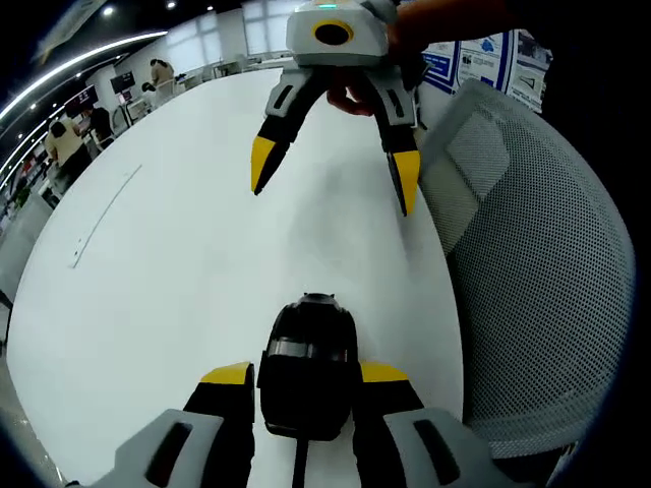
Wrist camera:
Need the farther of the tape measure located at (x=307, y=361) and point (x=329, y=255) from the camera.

Point (x=329, y=255).

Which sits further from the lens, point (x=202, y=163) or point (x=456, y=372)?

Point (x=202, y=163).

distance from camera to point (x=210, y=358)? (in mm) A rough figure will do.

159mm.

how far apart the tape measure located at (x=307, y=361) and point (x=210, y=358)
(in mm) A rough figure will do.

129mm.

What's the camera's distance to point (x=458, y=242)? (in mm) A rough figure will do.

229mm.

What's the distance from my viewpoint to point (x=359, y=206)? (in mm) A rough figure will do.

254mm.

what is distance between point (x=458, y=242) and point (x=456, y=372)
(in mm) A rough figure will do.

158mm.

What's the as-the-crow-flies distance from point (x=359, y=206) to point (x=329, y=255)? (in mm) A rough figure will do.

81mm.

